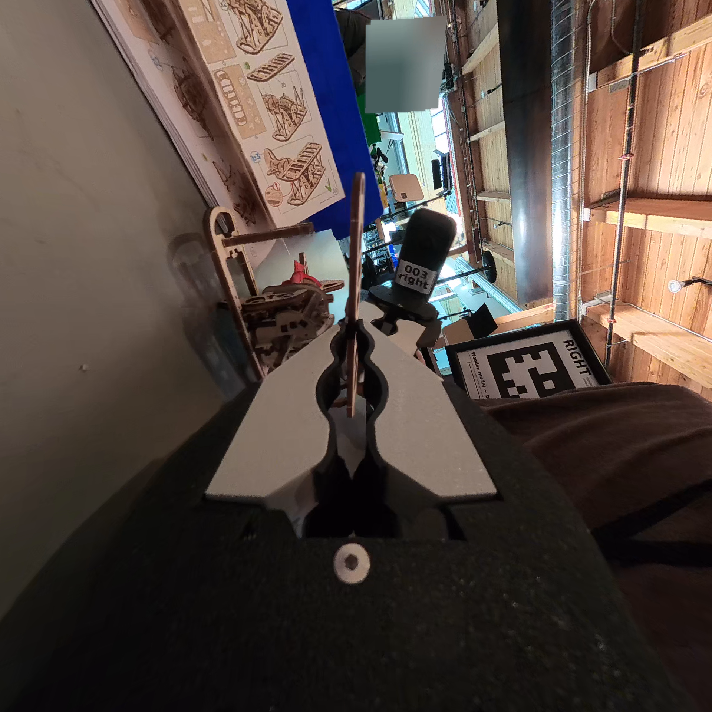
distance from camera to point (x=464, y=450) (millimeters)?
74 mm
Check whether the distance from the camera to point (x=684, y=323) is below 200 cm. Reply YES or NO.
NO
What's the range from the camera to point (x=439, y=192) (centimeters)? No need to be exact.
261 cm
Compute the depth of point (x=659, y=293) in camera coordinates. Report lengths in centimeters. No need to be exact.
328 cm
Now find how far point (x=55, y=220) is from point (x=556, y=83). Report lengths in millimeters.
4204 mm
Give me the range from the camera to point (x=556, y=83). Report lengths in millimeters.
2810 mm
